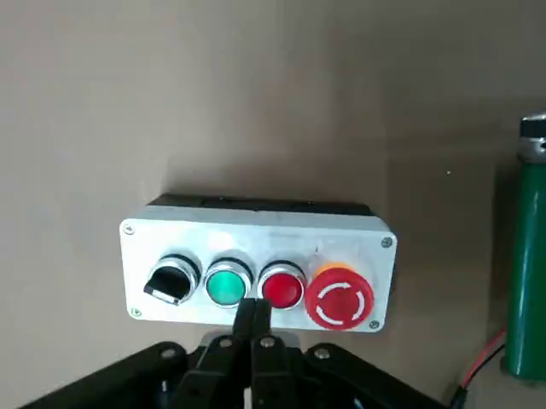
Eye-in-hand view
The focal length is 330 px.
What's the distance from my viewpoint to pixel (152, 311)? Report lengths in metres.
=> About 0.215 metres.
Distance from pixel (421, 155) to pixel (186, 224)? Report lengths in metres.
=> About 0.179 metres.
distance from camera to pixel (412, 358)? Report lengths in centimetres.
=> About 29.8 centimetres.
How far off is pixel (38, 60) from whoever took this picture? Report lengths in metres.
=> About 0.238 metres.
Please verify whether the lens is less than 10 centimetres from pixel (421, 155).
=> Nope.
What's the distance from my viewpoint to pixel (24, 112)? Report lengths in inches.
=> About 9.8 inches.
